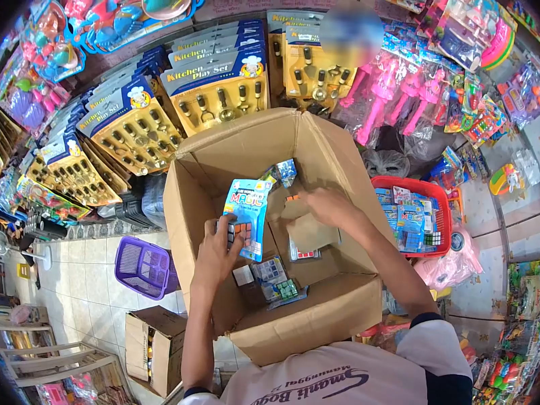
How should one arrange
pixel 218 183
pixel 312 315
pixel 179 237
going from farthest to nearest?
pixel 218 183 > pixel 179 237 > pixel 312 315

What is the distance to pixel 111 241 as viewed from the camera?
1.591 m

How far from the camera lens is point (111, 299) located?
4.495 feet

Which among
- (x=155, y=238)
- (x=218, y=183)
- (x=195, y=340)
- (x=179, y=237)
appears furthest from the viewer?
(x=155, y=238)

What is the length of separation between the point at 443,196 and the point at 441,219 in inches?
3.90

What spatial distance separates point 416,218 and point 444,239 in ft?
0.705

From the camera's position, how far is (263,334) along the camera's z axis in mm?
348

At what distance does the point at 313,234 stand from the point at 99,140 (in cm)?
78.7

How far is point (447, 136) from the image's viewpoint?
0.827 meters

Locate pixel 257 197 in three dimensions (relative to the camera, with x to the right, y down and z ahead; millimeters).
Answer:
(-26, -10, 425)

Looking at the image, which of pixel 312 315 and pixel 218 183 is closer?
pixel 312 315

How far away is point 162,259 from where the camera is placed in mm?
1170

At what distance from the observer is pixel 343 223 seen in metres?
0.352

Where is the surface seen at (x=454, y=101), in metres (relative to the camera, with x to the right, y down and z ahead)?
(0.720, -0.407, 0.494)

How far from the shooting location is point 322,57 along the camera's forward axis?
470 millimetres

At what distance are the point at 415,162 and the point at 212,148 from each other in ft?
3.824

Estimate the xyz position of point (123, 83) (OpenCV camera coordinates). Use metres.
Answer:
(-0.440, -0.359, 0.427)

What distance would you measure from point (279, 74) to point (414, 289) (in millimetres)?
783

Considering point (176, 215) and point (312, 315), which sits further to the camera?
point (176, 215)

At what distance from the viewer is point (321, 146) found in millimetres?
471

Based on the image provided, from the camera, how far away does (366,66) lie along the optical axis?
54.4 cm

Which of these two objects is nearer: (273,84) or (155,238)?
(273,84)

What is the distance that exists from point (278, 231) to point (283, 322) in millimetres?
384
